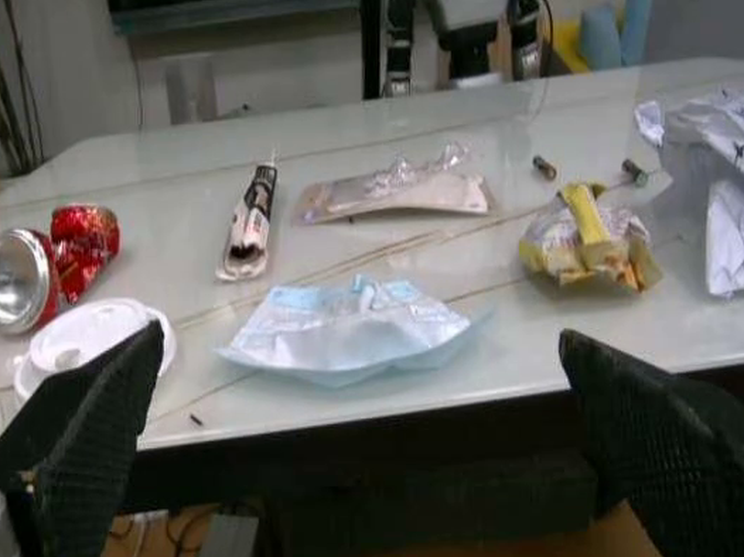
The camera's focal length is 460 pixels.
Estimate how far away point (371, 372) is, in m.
0.249
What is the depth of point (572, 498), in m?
1.109
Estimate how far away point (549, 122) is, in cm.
65.2
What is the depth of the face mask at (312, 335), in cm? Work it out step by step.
Real span ~ 17.2 cm
Edges: (217, 349), (489, 311)
Span in pixels = sqrt((489 - 217)**2 + (349 - 311)**2) = 275 px
Distance = focal length * real span / span in pixels = 460 * 17.2 / 275 = 28.8 cm
